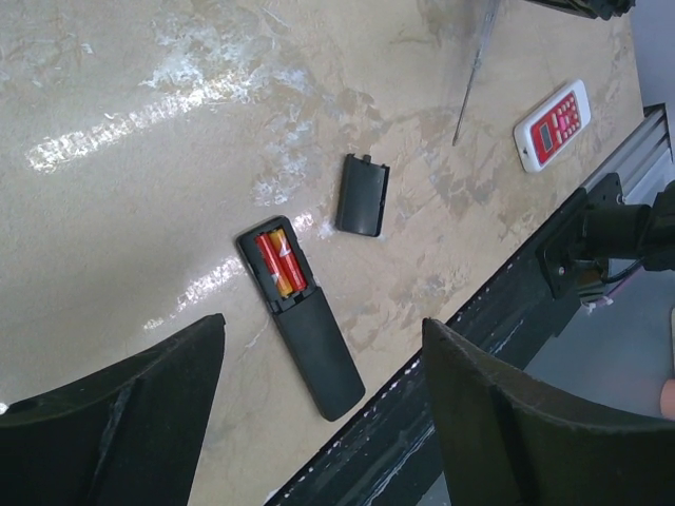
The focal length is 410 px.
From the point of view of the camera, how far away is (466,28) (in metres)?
0.367

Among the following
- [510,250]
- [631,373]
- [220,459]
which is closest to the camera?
[220,459]

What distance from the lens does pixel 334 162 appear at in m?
0.297

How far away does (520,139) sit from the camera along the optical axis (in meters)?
0.413

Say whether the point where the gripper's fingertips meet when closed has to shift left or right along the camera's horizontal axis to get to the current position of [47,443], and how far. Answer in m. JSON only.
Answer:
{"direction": "left", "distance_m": 0.034}

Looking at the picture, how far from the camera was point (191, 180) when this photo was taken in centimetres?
24.0

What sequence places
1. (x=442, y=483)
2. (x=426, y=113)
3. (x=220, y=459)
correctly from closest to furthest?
(x=220, y=459), (x=426, y=113), (x=442, y=483)

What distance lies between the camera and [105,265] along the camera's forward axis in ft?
0.715

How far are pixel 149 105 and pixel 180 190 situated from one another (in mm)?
48

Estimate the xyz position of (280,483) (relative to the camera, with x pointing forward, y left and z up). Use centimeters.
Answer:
(28.8, 4.5, -16.0)

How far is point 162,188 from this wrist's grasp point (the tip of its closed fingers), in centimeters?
14.1

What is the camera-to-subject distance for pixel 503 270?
0.420 m

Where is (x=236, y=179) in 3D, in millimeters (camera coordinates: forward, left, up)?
(256, 67, 48)

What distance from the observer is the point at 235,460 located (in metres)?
0.268

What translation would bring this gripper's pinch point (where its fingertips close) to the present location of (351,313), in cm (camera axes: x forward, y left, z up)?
(16.7, -1.4, -1.9)

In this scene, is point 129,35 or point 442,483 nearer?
point 129,35

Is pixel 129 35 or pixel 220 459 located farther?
pixel 220 459

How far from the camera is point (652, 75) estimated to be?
0.600 metres

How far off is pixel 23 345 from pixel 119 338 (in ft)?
0.138

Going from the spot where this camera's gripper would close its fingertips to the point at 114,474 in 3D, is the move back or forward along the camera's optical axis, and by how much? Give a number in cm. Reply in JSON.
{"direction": "back", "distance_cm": 7.3}

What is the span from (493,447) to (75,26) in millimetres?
256

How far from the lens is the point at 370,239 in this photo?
1.051ft

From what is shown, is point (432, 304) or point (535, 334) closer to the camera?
point (432, 304)

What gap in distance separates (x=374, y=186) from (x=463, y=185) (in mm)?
110

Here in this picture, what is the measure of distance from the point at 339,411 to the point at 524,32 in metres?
0.409

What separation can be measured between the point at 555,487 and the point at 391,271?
0.277 metres

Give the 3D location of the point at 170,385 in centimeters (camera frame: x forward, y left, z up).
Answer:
(9.9, 4.2, -3.1)
